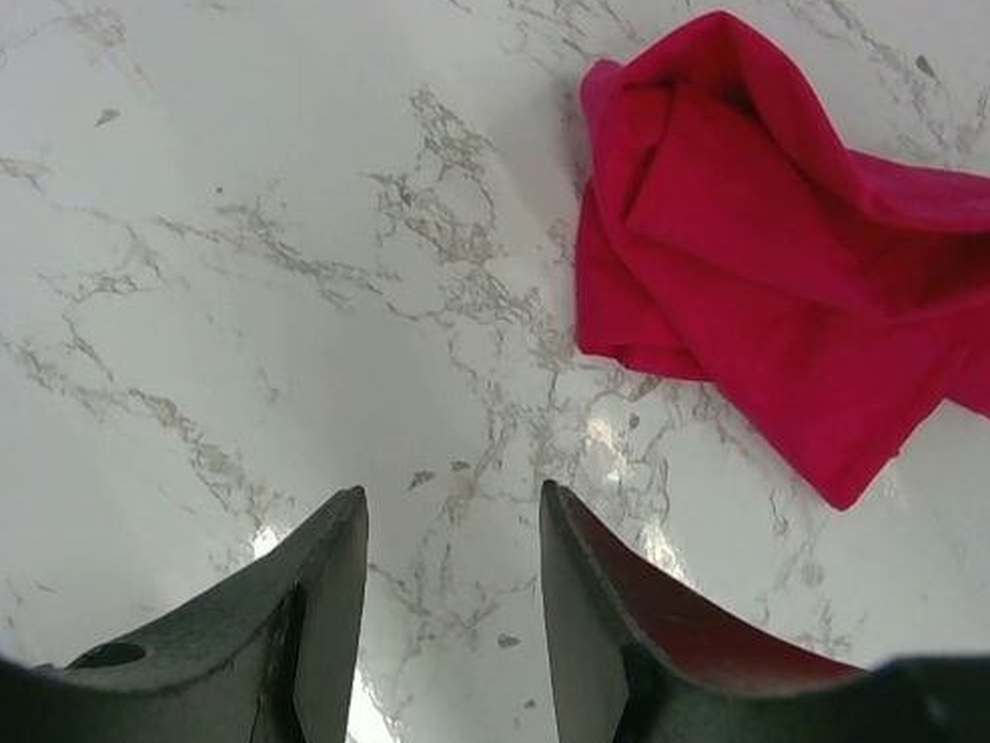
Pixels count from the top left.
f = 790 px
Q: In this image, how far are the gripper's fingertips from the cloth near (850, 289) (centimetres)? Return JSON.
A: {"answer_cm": 26.5}
